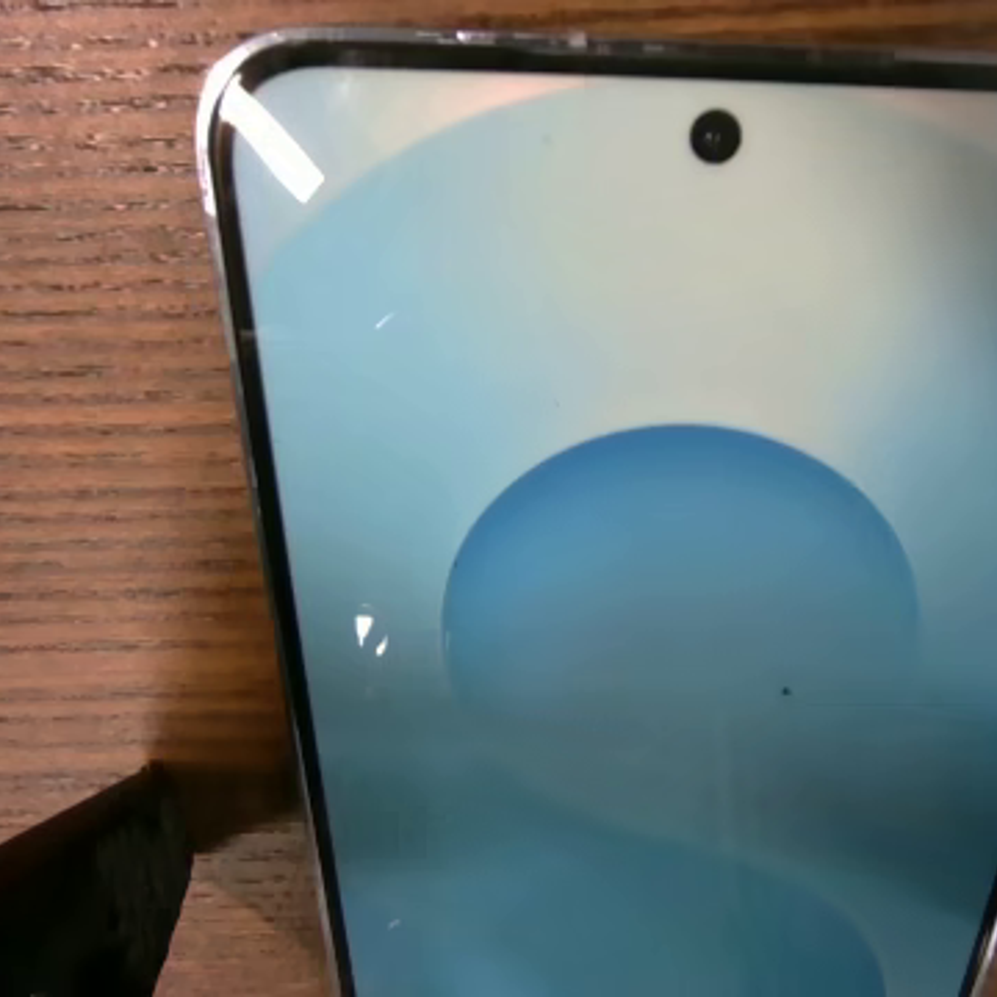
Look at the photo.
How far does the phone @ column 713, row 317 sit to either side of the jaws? Right by 0.007m.
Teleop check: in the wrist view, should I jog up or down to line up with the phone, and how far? Up by 0.055m.
